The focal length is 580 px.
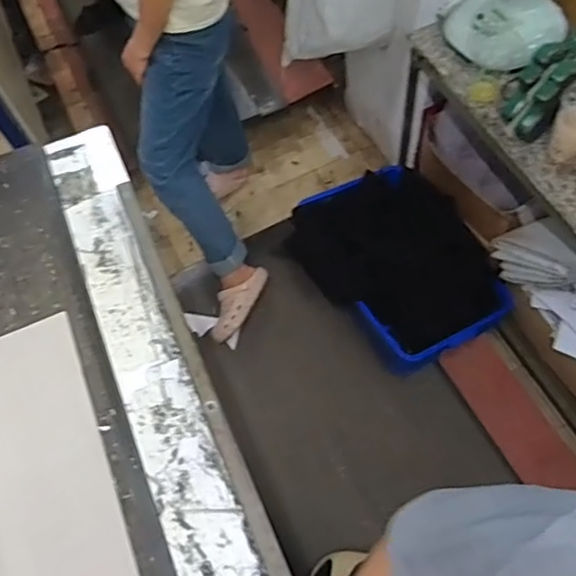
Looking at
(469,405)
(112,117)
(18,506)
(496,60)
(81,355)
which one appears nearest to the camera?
(18,506)

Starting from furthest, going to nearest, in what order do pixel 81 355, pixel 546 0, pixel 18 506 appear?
pixel 546 0
pixel 81 355
pixel 18 506

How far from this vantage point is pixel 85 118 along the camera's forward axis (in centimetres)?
227.1

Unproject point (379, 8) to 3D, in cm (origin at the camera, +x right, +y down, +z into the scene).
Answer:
(24.8, -75.3, 152.4)

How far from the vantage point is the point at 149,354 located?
2.691 ft

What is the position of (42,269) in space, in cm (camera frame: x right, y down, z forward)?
(-36.2, -2.9, 86.1)

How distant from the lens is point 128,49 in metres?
1.39

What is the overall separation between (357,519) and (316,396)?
32.3 centimetres

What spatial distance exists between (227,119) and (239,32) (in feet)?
2.38

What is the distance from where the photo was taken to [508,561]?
11.11 inches

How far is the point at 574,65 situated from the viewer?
3.850 ft

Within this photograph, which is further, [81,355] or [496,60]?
[496,60]

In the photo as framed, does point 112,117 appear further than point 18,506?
Yes

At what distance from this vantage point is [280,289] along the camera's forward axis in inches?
67.64

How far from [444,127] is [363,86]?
0.46 m

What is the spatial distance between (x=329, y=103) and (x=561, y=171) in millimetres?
1314

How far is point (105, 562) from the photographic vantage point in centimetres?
65.9

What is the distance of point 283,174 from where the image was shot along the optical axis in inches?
86.20

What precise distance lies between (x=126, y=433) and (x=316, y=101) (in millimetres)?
1878

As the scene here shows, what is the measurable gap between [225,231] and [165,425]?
36.67 inches

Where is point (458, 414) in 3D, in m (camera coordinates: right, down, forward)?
(0.470, 0.346, 1.582)

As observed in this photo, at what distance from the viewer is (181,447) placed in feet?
2.48

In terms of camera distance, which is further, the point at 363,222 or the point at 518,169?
the point at 363,222
